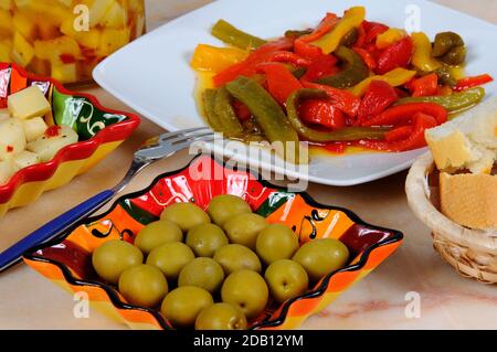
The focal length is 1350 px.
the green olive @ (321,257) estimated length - 23 mm
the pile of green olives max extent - 109 mm
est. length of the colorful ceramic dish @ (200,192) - 168 mm
